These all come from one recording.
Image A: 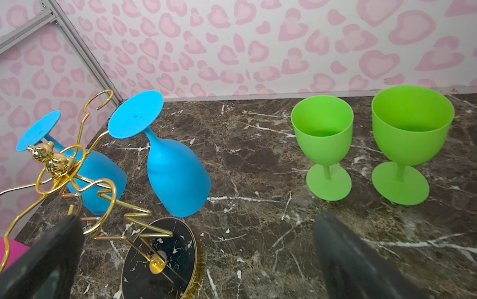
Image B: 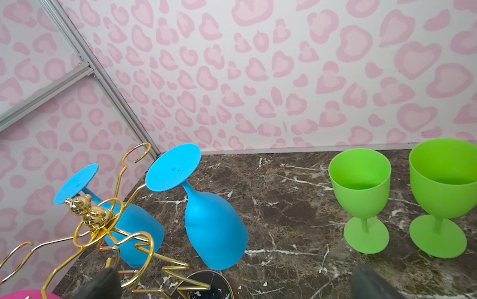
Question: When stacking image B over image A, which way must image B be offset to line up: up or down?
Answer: Up

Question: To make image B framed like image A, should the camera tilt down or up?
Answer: Down

